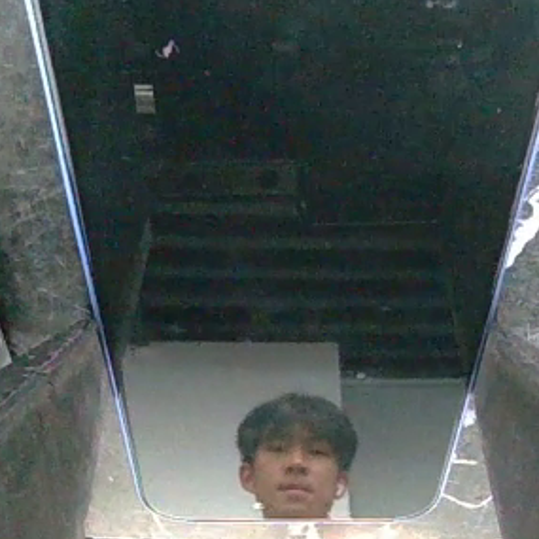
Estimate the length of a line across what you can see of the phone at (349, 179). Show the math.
Real size ≈ 7.1 cm
Endpoints: (62, 173), (522, 184)
Size in pixels = √((522 − 62)² + (184 − 173)²) = 460 px
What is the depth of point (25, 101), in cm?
11.3
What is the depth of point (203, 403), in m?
0.149
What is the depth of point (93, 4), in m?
0.096
